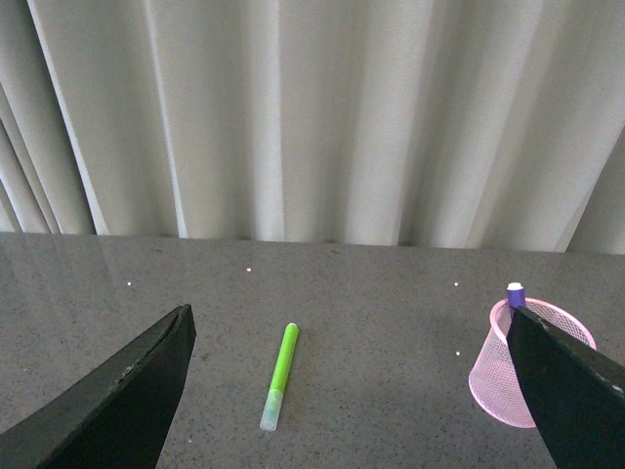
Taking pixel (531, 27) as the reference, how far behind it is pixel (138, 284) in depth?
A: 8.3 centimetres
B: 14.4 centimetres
A
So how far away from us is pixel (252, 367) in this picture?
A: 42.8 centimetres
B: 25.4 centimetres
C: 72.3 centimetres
A
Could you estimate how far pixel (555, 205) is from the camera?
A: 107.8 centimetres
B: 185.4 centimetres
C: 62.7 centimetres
C
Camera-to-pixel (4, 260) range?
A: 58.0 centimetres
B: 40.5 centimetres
A
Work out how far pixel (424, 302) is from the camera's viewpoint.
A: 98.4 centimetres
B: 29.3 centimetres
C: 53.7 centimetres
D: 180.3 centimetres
C
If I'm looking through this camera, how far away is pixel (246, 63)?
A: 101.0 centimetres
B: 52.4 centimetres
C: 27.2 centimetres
B
